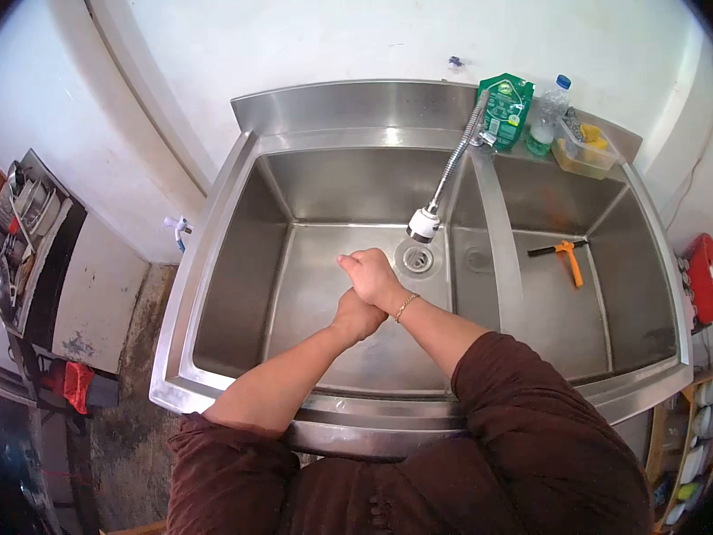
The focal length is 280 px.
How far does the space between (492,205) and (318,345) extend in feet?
1.275

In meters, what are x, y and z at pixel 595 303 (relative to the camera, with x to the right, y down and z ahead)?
(0.750, 0.118, 0.610)

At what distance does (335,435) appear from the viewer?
0.312 m

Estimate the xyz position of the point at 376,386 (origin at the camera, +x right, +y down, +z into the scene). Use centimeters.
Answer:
(5.7, 33.5, 72.2)

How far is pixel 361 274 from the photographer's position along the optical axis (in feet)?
1.284

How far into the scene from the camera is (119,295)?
1293mm

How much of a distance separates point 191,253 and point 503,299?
0.572m

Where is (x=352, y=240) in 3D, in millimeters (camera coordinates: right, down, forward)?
(-11, -80, 830)

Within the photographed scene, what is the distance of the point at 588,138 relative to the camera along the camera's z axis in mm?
407

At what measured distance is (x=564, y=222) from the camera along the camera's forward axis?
30.33 inches

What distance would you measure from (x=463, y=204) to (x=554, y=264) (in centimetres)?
37.9

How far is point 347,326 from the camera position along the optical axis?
37.8cm

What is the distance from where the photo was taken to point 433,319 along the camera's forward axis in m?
0.341

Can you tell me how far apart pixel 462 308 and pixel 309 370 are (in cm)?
46.0

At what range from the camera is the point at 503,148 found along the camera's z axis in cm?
52.9

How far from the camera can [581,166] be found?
442 millimetres
